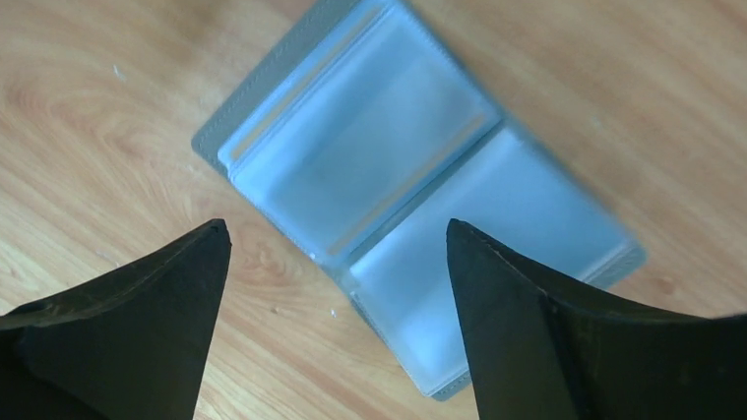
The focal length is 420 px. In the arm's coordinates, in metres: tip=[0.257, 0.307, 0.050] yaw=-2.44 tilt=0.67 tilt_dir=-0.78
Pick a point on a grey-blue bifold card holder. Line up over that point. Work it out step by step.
Grey-blue bifold card holder: pixel (360, 139)
Spot straight below the gripper: (328, 211)
Offset right in the image: about 0.014 m
Offset up in the image: about 0.030 m
Image right, in the arm's axes = (cos(yaw), sin(yaw)) = (cos(-2.44), sin(-2.44)) = (-0.764, -0.645)
Image up, in the arm's axes = (-sin(yaw), cos(yaw)) = (0.645, -0.764)
Move = offset right * image right + offset up * image up = 0.014 * (-0.764, -0.645) + 0.030 * (0.645, -0.764) = (0.009, -0.032) m
Target = tip + move = (0.257, 0.307) + (0.009, -0.032) = (0.266, 0.275) m
Distance to move = sqrt(0.009^2 + (-0.032)^2) = 0.033 m
Already lined up (within 0.02 m)? 0.033 >= 0.02, so no
